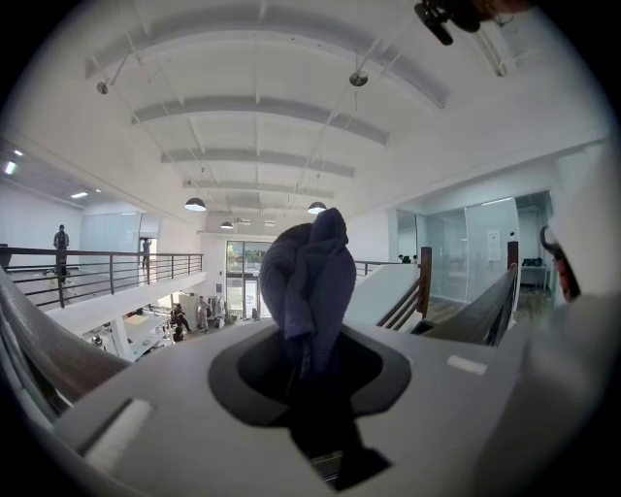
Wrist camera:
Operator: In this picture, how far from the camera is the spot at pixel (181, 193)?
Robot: Approx. 121 in.
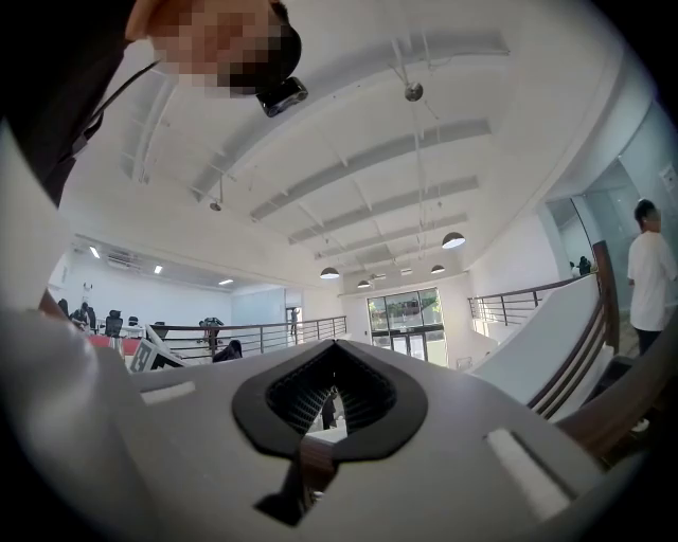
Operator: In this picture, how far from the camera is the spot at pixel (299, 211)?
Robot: Approx. 117 in.
